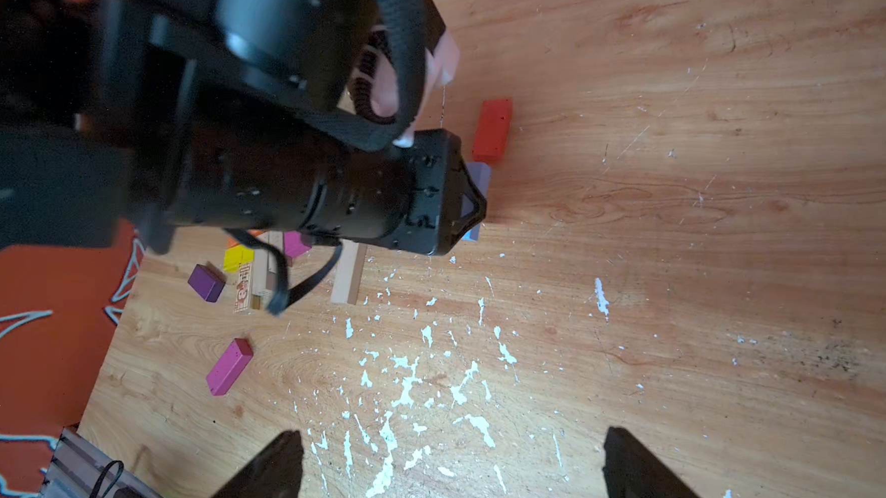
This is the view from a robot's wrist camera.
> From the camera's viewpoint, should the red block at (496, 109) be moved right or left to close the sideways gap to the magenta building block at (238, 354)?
Left.
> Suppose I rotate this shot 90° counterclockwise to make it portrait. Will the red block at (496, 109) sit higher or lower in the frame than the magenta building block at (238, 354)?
Higher.
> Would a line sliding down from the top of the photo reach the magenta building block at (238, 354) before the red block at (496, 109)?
No.
